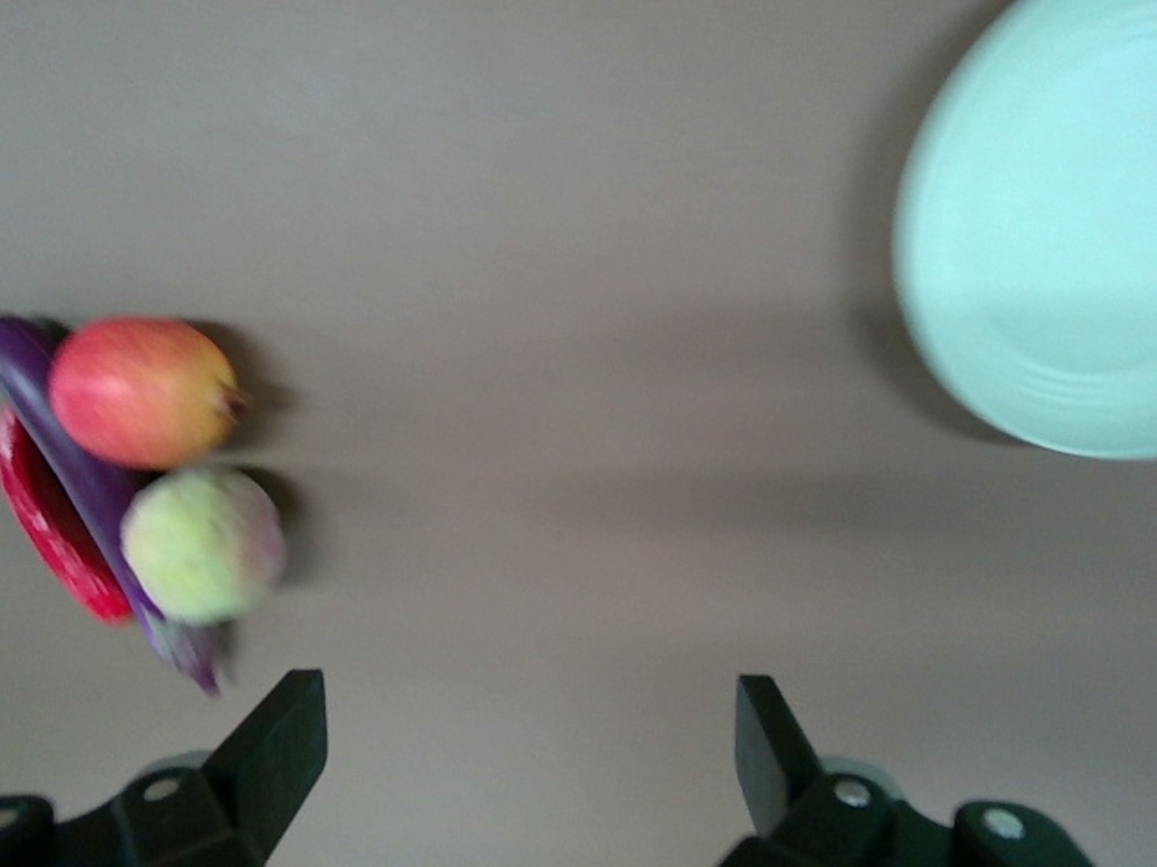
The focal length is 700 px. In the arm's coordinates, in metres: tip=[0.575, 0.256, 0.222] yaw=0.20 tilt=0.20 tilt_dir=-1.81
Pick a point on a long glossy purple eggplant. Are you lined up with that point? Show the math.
Long glossy purple eggplant: at (102, 488)
Going straight down, the gripper lands at: (594, 424)
Gap right in the picture ≈ -0.264 m
Gap up in the picture ≈ -0.029 m
Picture right, in the arm's axes = (cos(yaw), sin(yaw)) = (cos(0.20), sin(0.20)) = (0.980, 0.199)
Picture up, in the arm's axes = (-sin(yaw), cos(yaw)) = (-0.199, 0.980)
Move = gap right · picture right + gap up · picture up = -0.264 · (0.980, 0.199) + (-0.029) · (-0.199, 0.980) = (-0.253, -0.081) m
New position = tip + move = (0.575, 0.256) + (-0.253, -0.081) = (0.322, 0.175) m
Length of the move = √((-0.253)² + (-0.081)²) = 0.266 m
Lined up (within 0.02 m)? 0.266 ≥ 0.02, so no
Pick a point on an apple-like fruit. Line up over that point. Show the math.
Apple-like fruit: at (141, 389)
Going straight down, the gripper lands at: (594, 424)
Gap right in the picture ≈ -0.205 m
Gap up in the picture ≈ 0.033 m
Picture right, in the arm's axes = (cos(yaw), sin(yaw)) = (cos(0.20), sin(0.20)) = (0.980, 0.199)
Picture up, in the arm's axes = (-sin(yaw), cos(yaw)) = (-0.199, 0.980)
Move = gap right · picture right + gap up · picture up = -0.205 · (0.980, 0.199) + 0.033 · (-0.199, 0.980) = (-0.207, -0.008) m
New position = tip + move = (0.575, 0.256) + (-0.207, -0.008) = (0.368, 0.248) m
Length of the move = √((-0.207)² + (-0.008)²) = 0.207 m
Lined up to begin with (within 0.02 m)? 0.207 ≥ 0.02, so no
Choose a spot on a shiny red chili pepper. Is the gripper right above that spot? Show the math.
Shiny red chili pepper: at (46, 513)
Going straight down, the gripper lands at: (594, 424)
Gap right in the picture ≈ -0.312 m
Gap up in the picture ≈ -0.050 m
Picture right, in the arm's axes = (cos(yaw), sin(yaw)) = (cos(0.20), sin(0.20)) = (0.980, 0.199)
Picture up, in the arm's axes = (-sin(yaw), cos(yaw)) = (-0.199, 0.980)
Move = gap right · picture right + gap up · picture up = -0.312 · (0.980, 0.199) + (-0.050) · (-0.199, 0.980) = (-0.296, -0.111) m
New position = tip + move = (0.575, 0.256) + (-0.296, -0.111) = (0.279, 0.145) m
Length of the move = √((-0.296)² + (-0.111)²) = 0.316 m
Lined up (within 0.02 m)? 0.316 ≥ 0.02, so no
